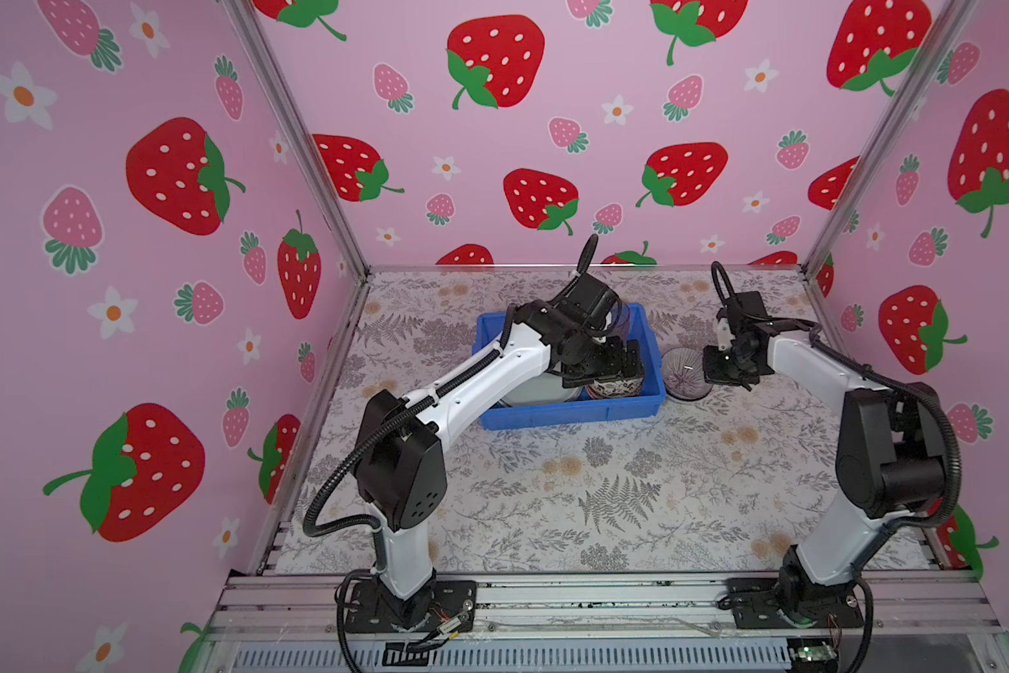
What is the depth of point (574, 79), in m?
0.91
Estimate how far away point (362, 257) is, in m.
1.24
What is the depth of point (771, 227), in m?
1.19
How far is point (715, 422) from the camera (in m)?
0.97
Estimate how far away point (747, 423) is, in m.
0.97
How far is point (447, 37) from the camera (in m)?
0.85
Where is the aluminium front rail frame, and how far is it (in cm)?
(256, 622), 74.5 cm
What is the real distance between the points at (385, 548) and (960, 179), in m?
1.05
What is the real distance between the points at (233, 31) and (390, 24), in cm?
25.6
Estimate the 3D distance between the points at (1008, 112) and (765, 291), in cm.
56.2
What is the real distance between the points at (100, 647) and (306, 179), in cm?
82.5
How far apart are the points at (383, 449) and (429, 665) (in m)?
0.44
